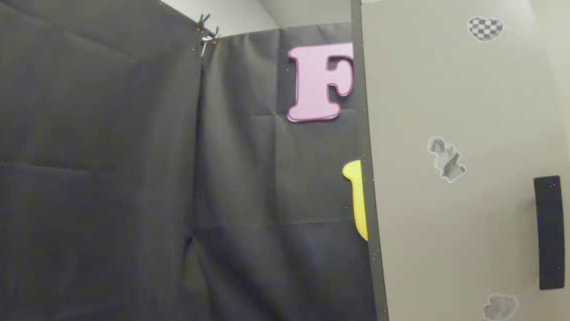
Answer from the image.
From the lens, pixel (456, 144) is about 38 centimeters away.
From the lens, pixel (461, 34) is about 39 centimeters away.
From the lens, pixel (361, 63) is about 47 centimeters away.
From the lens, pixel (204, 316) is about 89 centimeters away.
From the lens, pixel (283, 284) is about 95 centimeters away.
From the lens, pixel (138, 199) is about 85 centimeters away.
